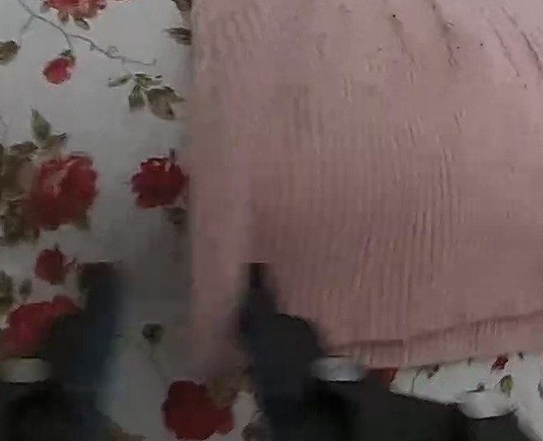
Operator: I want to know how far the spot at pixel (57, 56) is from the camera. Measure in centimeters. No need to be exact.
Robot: 12 cm from the camera.
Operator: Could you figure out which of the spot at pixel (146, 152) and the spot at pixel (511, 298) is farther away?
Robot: the spot at pixel (511, 298)
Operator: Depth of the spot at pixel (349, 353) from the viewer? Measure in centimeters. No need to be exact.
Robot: It's roughly 14 cm from the lens.
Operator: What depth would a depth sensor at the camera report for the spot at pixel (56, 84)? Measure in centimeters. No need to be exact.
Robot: The camera is 12 cm from the spot at pixel (56, 84).
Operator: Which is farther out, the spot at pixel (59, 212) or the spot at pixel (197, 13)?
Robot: the spot at pixel (197, 13)
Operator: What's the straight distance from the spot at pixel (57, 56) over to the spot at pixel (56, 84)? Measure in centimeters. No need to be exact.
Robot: I'd say 1 cm.
